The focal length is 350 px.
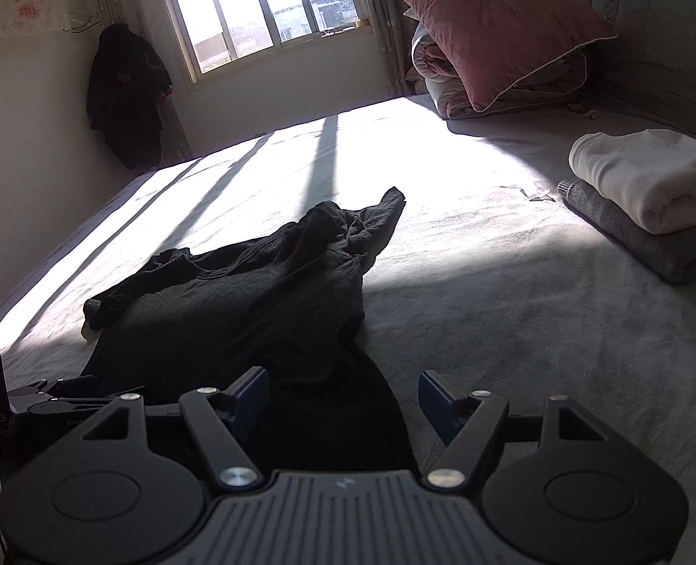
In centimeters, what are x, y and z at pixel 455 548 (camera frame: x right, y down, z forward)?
(1.6, 3.8, 3.8)

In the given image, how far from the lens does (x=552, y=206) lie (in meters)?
0.362

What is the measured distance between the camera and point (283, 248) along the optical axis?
0.422m

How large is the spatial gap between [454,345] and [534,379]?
6.4 centimetres

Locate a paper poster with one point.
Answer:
(22, 13)

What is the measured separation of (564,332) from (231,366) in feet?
0.859

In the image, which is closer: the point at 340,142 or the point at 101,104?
the point at 340,142

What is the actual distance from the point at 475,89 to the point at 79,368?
35.20 inches

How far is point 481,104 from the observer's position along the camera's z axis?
0.695 m

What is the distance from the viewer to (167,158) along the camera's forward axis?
7.340ft

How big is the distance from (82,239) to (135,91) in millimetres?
1490

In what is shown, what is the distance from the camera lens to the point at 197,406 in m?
0.082

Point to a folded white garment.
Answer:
(648,177)

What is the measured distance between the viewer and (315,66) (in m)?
2.144

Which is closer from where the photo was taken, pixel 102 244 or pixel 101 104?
pixel 102 244

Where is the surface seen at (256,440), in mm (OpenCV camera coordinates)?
(-60, 105, 213)

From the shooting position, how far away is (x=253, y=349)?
292 millimetres

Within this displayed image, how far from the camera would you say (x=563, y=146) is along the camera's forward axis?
487 millimetres

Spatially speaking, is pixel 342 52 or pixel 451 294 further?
pixel 342 52
